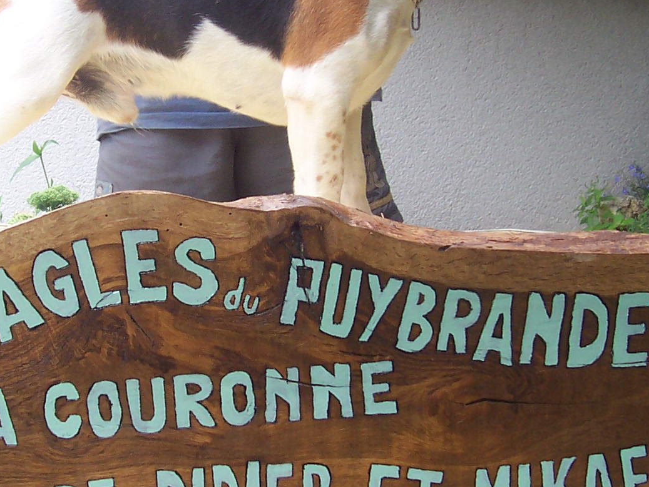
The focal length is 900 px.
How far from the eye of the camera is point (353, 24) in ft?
4.28

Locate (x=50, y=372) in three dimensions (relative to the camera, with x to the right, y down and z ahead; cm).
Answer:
(-34, 16, 110)

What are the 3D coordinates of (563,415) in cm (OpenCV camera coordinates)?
(31, 22, 124)

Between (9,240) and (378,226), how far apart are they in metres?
0.45

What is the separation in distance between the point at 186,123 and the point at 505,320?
0.83 metres

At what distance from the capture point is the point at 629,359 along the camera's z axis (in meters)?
1.25

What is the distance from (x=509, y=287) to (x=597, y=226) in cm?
343

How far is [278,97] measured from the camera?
139 centimetres

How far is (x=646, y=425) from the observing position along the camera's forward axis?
127cm

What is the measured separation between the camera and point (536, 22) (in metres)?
4.46

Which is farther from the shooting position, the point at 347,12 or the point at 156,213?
the point at 347,12

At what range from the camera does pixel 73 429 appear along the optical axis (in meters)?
1.12

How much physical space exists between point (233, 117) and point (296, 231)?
722 mm

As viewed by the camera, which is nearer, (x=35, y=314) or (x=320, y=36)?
(x=35, y=314)

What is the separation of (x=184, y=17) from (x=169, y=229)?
0.41m

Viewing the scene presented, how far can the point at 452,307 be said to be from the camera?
117cm

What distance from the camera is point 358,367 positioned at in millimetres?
1172

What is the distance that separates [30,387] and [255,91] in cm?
57

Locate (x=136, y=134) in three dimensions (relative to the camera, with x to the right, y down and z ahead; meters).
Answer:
(-0.39, -0.22, 1.80)

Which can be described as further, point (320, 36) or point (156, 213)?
point (320, 36)

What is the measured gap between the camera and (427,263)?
114 cm
